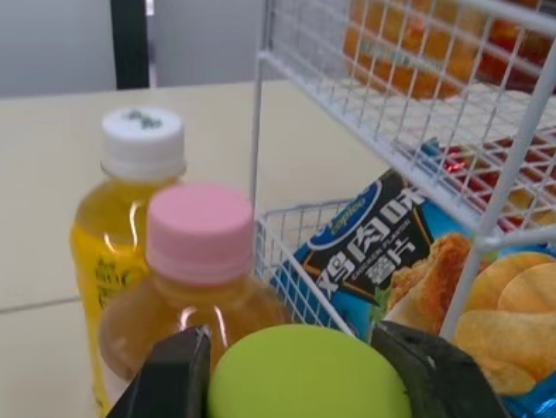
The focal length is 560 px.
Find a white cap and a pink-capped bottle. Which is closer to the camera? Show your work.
White cap: pixel (144, 136), depth: about 18.9 cm
Pink-capped bottle: pixel (201, 235), depth: about 14.3 cm
Comparison: 14.3 < 18.9
Answer: pink-capped bottle
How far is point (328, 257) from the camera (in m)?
0.295
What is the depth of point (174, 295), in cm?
15.6
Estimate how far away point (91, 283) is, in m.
0.211
